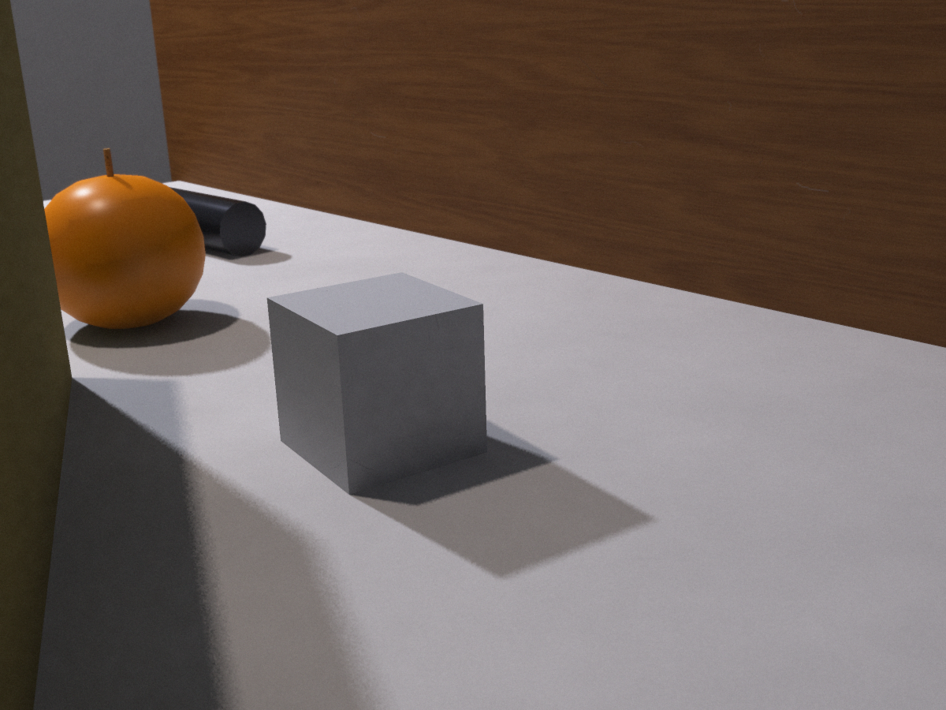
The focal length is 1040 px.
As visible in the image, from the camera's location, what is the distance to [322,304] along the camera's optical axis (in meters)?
0.273

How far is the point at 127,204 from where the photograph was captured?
0.373 metres

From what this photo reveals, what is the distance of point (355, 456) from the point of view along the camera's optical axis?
25.9 cm

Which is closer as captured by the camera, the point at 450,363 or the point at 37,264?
the point at 450,363

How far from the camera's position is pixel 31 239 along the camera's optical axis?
28.2 centimetres

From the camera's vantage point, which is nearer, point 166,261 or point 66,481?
point 66,481

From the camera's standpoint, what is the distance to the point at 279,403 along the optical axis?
289 mm

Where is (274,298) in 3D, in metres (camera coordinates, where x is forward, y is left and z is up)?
(0.280, 0.053, 0.015)

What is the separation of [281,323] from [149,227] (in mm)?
124

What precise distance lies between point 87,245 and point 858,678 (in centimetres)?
28.9

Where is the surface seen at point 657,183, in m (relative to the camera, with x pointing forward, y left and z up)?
(0.426, -0.075, 0.070)

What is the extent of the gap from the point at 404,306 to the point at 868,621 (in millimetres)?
132

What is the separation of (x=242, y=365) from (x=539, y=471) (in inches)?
5.17

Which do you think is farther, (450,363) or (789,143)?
(789,143)

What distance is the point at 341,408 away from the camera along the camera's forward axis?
25.4 centimetres

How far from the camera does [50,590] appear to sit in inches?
8.76

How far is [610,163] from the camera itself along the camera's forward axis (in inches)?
17.38
